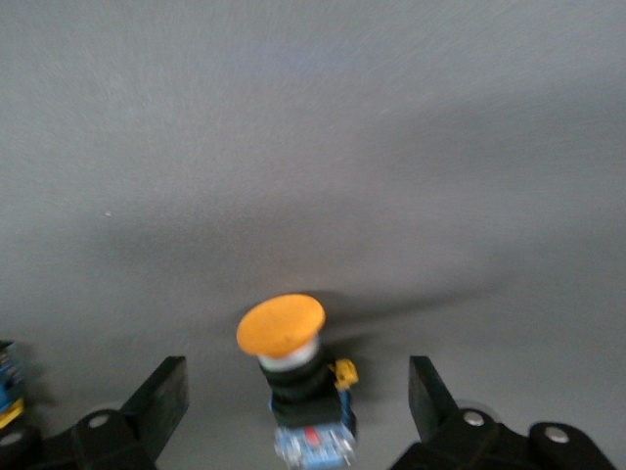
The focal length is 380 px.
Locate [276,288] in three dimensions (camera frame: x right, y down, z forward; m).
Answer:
(-0.019, 0.025, 0.184)

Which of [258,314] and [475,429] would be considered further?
[258,314]

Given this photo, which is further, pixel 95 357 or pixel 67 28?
pixel 95 357

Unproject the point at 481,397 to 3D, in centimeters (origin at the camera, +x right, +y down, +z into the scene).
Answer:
(8.6, 8.3, 19.5)

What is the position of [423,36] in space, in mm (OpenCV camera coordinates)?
(42, -77, 146)

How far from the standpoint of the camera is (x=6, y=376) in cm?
20.4

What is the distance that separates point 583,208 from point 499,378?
0.092 m

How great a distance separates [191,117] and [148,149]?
25 mm

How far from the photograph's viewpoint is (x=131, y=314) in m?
0.194

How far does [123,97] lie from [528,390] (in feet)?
0.779

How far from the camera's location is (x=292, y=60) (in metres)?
0.152

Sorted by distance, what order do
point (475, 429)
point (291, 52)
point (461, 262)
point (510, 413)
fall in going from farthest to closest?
1. point (510, 413)
2. point (461, 262)
3. point (291, 52)
4. point (475, 429)

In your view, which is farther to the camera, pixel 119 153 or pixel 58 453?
pixel 119 153

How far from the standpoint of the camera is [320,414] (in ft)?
0.562

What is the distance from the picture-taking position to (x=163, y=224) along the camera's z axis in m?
0.177

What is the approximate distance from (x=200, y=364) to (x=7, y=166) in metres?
0.132

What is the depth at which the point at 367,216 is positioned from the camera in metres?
0.169

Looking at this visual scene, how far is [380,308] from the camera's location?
0.183m

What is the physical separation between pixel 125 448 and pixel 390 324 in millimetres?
128

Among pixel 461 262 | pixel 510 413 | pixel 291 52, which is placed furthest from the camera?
pixel 510 413

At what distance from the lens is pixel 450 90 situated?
15.1 centimetres

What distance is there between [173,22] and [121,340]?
156 mm

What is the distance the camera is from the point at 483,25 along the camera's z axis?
14.3 centimetres
